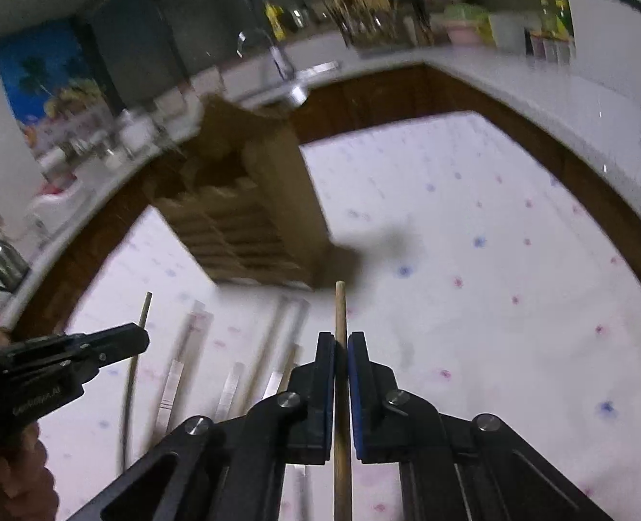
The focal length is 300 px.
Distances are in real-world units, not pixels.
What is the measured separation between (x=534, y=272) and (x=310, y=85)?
1.17 m

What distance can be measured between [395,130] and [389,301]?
38.8 centimetres

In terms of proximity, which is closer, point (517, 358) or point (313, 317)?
point (517, 358)

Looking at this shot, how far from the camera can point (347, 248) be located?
29.8 cm

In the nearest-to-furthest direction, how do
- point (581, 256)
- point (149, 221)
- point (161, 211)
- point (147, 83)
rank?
point (581, 256)
point (161, 211)
point (149, 221)
point (147, 83)

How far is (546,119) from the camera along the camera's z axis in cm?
28.9

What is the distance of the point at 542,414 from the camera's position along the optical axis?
12.3cm

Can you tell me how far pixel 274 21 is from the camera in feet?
4.10

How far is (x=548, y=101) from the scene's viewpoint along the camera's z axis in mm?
316

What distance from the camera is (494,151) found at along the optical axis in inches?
13.26

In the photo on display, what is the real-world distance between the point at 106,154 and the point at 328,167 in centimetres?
157.8

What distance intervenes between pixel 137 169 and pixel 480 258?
156.5 centimetres

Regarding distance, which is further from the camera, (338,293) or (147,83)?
(147,83)

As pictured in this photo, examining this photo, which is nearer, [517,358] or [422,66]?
[517,358]

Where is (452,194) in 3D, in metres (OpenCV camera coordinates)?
(0.146, -0.074, 0.301)

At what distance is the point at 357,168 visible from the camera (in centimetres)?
42.0

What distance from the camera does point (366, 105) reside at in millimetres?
1117

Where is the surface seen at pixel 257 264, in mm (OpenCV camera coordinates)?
(-59, 4, 277)

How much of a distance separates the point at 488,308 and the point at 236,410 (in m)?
0.21

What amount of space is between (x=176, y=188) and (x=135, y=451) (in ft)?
0.86

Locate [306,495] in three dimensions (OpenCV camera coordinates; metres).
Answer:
(-0.011, 0.146, 0.143)

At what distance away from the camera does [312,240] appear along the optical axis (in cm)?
27.0

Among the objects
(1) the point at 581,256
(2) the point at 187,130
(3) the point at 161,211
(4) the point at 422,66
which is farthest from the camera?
(2) the point at 187,130
